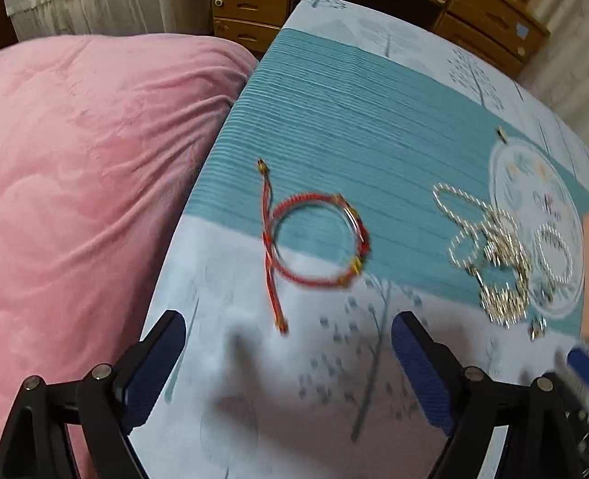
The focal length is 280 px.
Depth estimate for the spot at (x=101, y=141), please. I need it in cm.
31.6 cm
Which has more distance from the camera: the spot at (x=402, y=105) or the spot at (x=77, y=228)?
the spot at (x=77, y=228)
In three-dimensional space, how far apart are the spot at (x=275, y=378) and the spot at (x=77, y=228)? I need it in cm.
31.6 cm
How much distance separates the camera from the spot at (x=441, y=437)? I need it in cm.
14.3 cm
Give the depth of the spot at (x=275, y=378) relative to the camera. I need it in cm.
14.8 cm
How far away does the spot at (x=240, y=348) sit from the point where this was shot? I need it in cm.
15.1 cm
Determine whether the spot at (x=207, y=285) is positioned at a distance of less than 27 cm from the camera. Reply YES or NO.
YES
